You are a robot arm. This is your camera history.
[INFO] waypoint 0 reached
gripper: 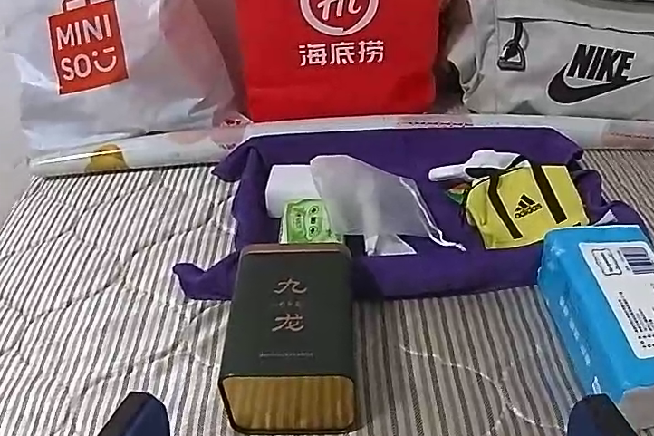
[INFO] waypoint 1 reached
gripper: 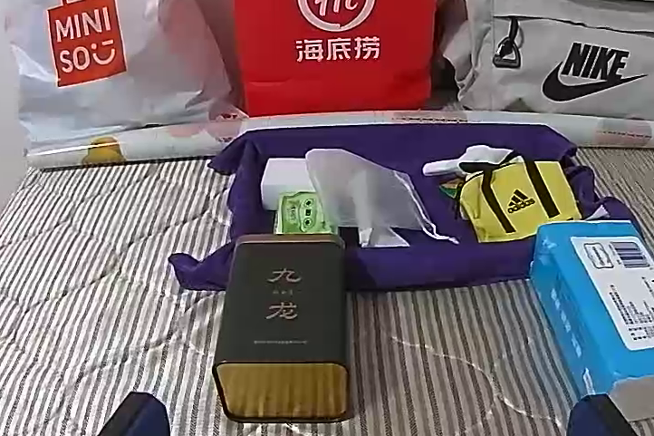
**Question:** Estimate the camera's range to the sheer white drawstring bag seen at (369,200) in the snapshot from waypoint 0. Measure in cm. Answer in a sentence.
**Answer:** The estimated depth of the sheer white drawstring bag seen at (369,200) in the snapshot from waypoint 0 from the camera is 48 centimeters.

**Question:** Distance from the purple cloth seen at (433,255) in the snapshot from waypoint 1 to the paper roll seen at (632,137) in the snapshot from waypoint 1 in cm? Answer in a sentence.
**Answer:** In the real scene, the paper roll seen at (632,137) in the snapshot from waypoint 1 and the purple cloth seen at (433,255) in the snapshot from waypoint 1 are separated by 37 centimeters, point to point.

